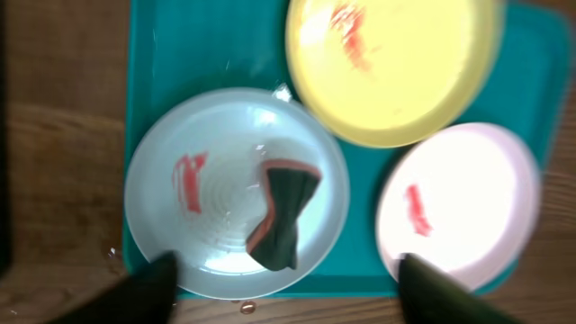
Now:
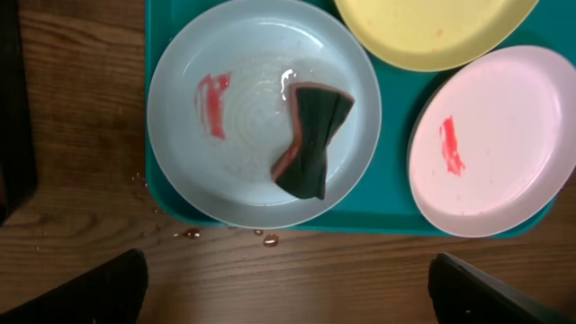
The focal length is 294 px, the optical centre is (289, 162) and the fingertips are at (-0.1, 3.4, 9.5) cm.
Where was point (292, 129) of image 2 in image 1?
[265, 202]
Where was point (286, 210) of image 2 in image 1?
[262, 278]
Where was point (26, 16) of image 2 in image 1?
[13, 108]
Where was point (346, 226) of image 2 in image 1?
[321, 291]
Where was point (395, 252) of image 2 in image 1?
[372, 312]
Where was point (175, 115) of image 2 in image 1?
[152, 193]
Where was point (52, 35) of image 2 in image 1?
[37, 124]
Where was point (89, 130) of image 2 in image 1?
[67, 209]
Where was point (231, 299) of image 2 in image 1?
out of view
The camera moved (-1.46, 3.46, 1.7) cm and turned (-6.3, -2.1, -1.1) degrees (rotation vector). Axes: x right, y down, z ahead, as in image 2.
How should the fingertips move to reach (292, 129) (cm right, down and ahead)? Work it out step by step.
Match in image 1: (265, 202)
Lens distortion: small
With the camera's turn undone = (265, 202) rotated by (6.3, 2.1, 1.1) degrees = (276, 169)
Parallax in y = 169 - 129 = 40 px
Pixels from centre = 169 - 162 = 7 px
Depth = (focal length * move down - pixels from centre * move ahead) / parallax = (294 * 3.46 - 7 * 1.7) / 40 = (1017.24 - 11.9) / 40 = 1005.34 / 40 = 25.1 cm
Right of the camera = (x - centre x) * depth / focal length = (292 - 289) * 25.1 / 294 = 0.3 cm
Down from the camera = (y - centre y) * depth / focal length = (129 - 162) * 25.1 / 294 = -2.8 cm
Offset = (right, down, depth) - fingertips = (0.3, -2.8, 25.1) - (-0.1, 3.4, 9.5) = (0.4, -6.2, 15.6) cm
Would the fingertips close on that exact spot? no
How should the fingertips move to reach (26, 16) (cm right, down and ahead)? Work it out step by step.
Match in image 1: (13, 108)
Lens distortion: small
With the camera's turn undone = (13, 108) rotated by (6.3, 2.1, 1.1) degrees = (27, 71)
Parallax in y = 71 - 16 = 55 px
Pixels from centre = 71 - 162 = -91 px
Depth = (focal length * move down - pixels from centre * move ahead) / parallax = (294 * 3.46 - (-91) * 1.7) / 55 = (1017.24 - (-154.7)) / 55 = 1171.94 / 55 = 21.3 cm
Right of the camera ≈ -19.3 cm
Down from the camera ≈ -10.7 cm
Offset = (right, down, depth) - fingertips = (-19.3, -10.7, 21.3) - (-0.1, 3.4, 9.5) = (-19.2, -14.1, 11.8) cm
Would the fingertips close on that exact spot? no
